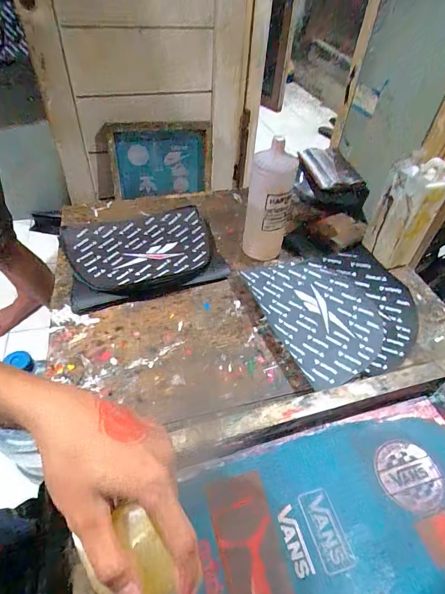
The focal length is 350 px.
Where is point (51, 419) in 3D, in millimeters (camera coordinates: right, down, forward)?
(-121, 86, 244)

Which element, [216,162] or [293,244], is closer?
[293,244]

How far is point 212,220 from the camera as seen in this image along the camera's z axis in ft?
2.627

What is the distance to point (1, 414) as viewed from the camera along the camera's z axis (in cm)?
25.5

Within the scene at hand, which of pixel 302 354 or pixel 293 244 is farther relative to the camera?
pixel 293 244

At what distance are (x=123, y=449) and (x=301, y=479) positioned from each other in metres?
0.288

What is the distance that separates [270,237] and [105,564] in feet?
2.077

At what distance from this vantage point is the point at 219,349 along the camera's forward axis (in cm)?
57.4

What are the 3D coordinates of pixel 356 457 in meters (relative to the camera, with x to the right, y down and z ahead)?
(0.176, 0.212, 0.457)

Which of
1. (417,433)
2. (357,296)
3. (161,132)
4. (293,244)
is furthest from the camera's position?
(161,132)

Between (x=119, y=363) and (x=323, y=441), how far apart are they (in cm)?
32.2

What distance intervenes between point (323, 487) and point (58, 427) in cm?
33.9

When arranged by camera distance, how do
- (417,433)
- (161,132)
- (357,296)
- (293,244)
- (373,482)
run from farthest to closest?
1. (161,132)
2. (293,244)
3. (357,296)
4. (417,433)
5. (373,482)

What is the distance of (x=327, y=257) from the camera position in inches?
28.48

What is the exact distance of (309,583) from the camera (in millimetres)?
366

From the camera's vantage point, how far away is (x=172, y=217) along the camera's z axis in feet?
2.521

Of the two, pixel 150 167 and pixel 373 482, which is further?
pixel 150 167

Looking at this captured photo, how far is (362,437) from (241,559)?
21.8 cm

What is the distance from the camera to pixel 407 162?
0.630m

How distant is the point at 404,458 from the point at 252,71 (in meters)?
1.546

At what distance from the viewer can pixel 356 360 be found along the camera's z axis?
566 mm

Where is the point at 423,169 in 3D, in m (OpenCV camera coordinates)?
(0.354, -0.224, 0.611)

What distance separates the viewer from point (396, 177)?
64.5 centimetres
